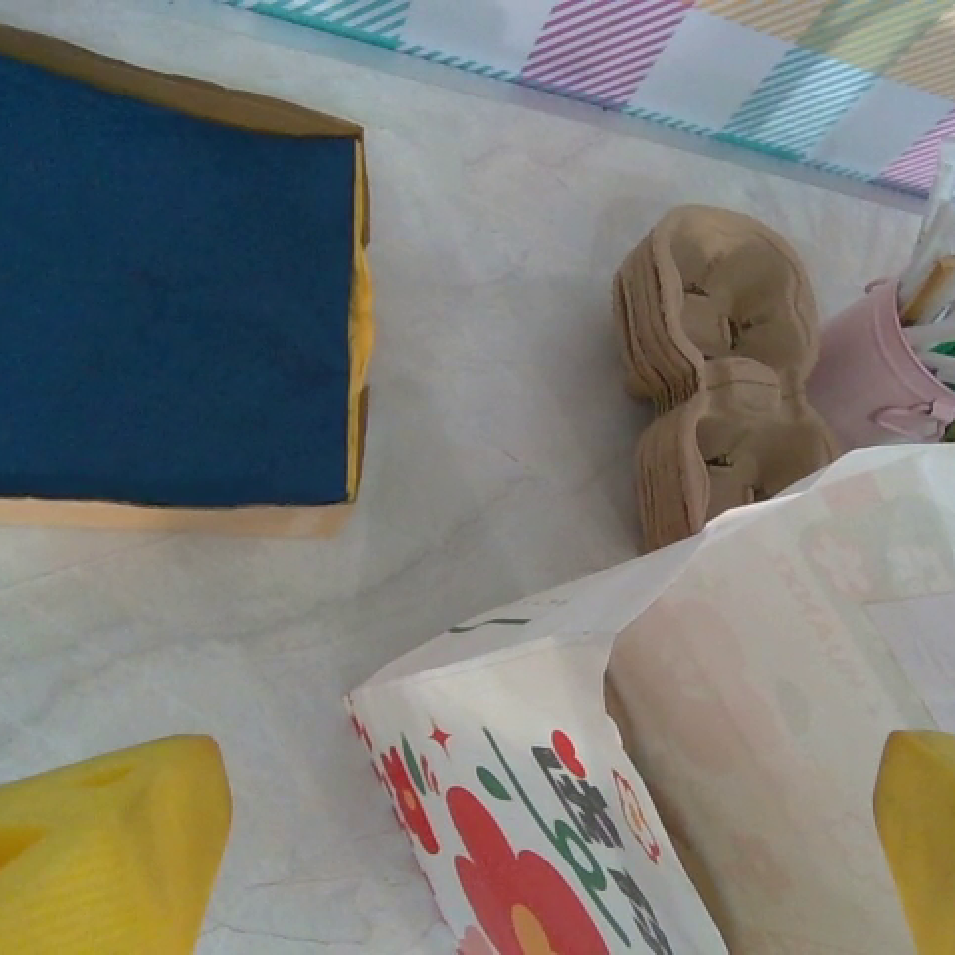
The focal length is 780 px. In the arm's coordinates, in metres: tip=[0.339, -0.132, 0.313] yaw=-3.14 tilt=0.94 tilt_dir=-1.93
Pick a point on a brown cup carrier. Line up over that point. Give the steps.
Brown cup carrier: pixel (711, 297)
Going straight down, the gripper lands at: (252, 799)
Error right in the image ≈ 0.223 m
Error up in the image ≈ 0.285 m
Image right, in the arm's axes = (cos(yaw), sin(yaw)) = (cos(-3.14), sin(-3.14)) = (-1.000, -0.002)
Image up, in the arm's axes = (-sin(yaw), cos(yaw)) = (0.002, -1.000)
Move = error right * image right + error up * image up = 0.223 * (-1.000, -0.002) + 0.285 * (0.002, -1.000) = (-0.222, -0.285) m
Goal = tip + move = (0.339, -0.132) + (-0.222, -0.285) = (0.117, -0.417) m
Distance to move = sqrt((-0.222)^2 + (-0.285)^2) = 0.361 m
Lined up to begin with (within 0.02 m)? 0.361 >= 0.02, so no
